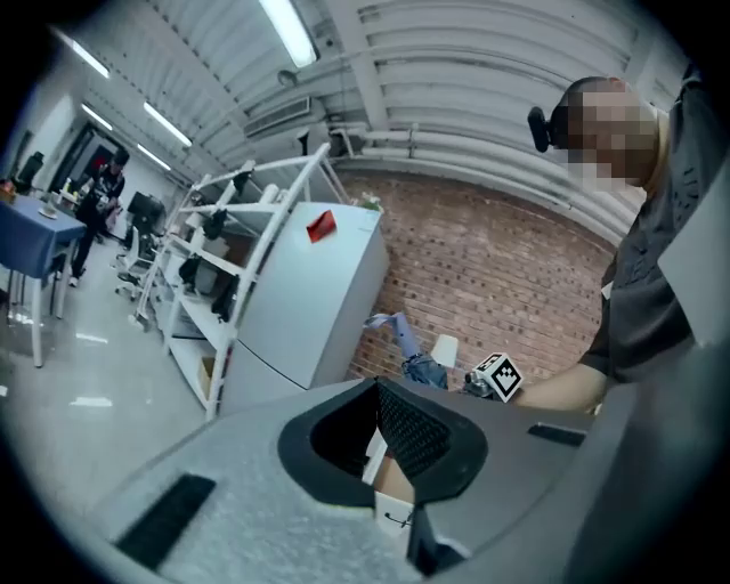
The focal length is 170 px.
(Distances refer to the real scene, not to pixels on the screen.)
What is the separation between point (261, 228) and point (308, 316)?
1163 millimetres

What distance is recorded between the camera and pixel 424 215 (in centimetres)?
136.1

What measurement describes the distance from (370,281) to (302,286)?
37.2cm

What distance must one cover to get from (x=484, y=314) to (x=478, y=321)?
6.6cm

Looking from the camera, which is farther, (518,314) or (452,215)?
(452,215)

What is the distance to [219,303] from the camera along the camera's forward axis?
2.327ft

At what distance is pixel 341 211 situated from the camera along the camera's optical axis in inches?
31.33

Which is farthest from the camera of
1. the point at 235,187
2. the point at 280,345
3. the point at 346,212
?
the point at 235,187

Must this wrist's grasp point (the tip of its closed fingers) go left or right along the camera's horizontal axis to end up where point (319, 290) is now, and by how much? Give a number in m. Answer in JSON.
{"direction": "left", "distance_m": 0.227}

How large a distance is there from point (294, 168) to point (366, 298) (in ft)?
3.56

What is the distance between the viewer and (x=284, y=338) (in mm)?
711

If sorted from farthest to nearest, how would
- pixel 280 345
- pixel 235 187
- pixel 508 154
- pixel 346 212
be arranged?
1. pixel 235 187
2. pixel 508 154
3. pixel 346 212
4. pixel 280 345

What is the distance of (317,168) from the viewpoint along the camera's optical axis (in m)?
1.00

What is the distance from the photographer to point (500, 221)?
3.919ft

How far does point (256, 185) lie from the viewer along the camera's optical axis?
1.39 meters

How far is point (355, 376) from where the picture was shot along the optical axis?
118.3 cm

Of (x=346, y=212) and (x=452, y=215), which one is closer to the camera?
(x=346, y=212)

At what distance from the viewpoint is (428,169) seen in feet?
4.62

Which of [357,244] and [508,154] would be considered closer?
[357,244]

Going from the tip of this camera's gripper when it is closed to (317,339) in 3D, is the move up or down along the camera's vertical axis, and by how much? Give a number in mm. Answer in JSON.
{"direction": "down", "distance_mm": 138}

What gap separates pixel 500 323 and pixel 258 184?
2413 mm

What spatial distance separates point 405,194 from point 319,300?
131.9 cm

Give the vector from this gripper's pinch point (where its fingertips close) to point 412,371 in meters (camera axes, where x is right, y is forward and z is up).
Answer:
(0.067, 0.181, -0.088)

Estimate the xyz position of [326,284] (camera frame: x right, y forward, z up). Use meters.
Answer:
(-0.188, 0.724, 0.035)

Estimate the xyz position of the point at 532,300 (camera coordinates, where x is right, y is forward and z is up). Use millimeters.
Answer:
(1201, 1010, -57)

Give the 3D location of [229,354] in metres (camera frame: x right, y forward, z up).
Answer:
(-0.823, 0.814, -0.359)

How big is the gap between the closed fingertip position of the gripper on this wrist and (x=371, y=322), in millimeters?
234
